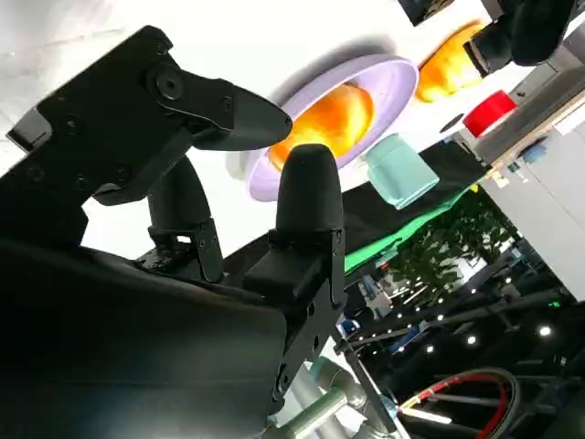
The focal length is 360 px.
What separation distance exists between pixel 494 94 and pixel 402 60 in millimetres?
545

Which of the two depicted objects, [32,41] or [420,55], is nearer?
[32,41]

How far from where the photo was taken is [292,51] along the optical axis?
0.778 ft

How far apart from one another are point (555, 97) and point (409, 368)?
158.26 inches

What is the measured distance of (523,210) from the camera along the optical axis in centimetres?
236.6

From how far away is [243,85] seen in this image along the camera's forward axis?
9.41 inches

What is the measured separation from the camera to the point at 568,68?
5.686 feet

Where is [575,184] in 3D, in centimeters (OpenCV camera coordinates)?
(158.1, -21.7, 198.3)

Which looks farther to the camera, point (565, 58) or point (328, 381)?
point (565, 58)

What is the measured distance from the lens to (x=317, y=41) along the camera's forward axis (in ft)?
0.795

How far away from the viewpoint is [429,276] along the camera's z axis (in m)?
4.446

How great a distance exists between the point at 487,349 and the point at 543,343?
617 millimetres

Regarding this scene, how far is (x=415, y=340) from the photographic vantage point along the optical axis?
4.741m

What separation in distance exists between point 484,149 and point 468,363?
345.9 centimetres

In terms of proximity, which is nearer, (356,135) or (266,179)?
(356,135)

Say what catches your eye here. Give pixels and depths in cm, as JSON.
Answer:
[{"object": "mug", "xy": [402, 174], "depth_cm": 52.0}]

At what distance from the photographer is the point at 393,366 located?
4935 millimetres

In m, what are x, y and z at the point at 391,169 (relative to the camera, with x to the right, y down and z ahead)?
(0.145, -0.078, 0.525)
